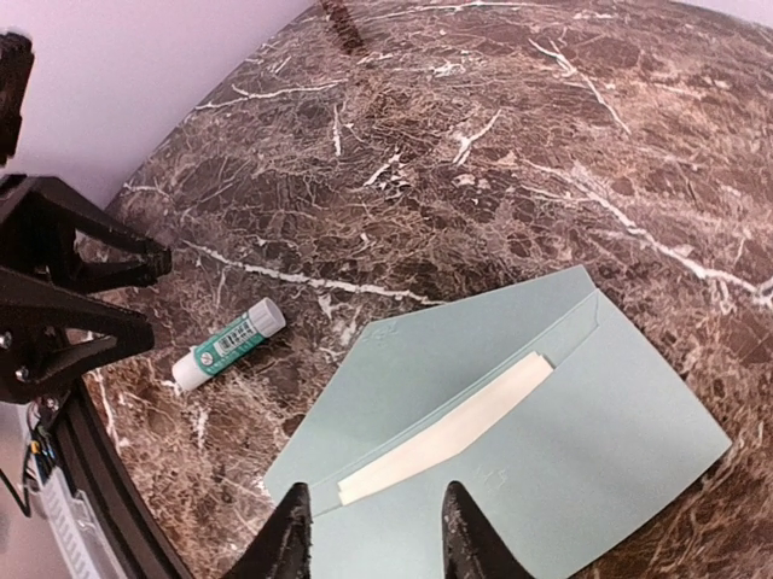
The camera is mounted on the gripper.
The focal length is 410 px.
If the envelope at pixel (610, 437) were moved to the opposite side of the gripper, would it then be to the right of the gripper from the camera's view?
no
Should a gripper that must stay clear of the green-and-white glue stick at pixel (261, 320) avoid moving left from the envelope at pixel (610, 437), as seen by the camera?
yes
Cutting away the image from the top down, is the green-and-white glue stick at pixel (261, 320) gone before the envelope at pixel (610, 437)?
yes
If the envelope at pixel (610, 437) and the green-and-white glue stick at pixel (261, 320) swapped places, would the envelope at pixel (610, 437) look bigger to the camera afterward?
no
